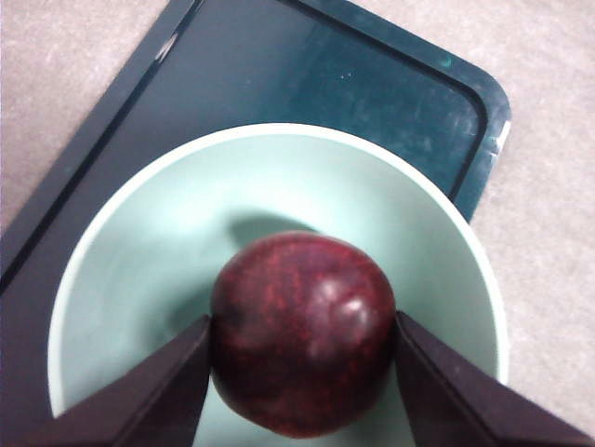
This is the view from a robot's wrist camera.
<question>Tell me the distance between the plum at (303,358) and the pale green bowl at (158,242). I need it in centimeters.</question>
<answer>I'd say 6.6 cm.</answer>
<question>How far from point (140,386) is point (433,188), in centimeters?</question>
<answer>Best guess: 9.5 cm.</answer>
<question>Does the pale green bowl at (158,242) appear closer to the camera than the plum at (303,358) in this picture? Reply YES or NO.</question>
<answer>NO</answer>
